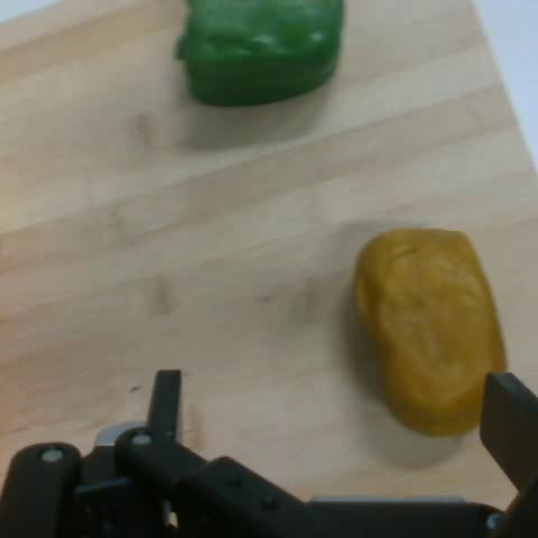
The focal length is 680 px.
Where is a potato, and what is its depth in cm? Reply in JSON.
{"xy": [428, 326], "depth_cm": 29.7}
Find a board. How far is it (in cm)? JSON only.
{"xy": [170, 259], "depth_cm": 37.3}
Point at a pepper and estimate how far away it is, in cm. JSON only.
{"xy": [263, 47], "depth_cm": 32.9}
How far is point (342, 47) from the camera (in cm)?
37.6
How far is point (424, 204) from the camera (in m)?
0.349
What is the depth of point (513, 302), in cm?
33.0
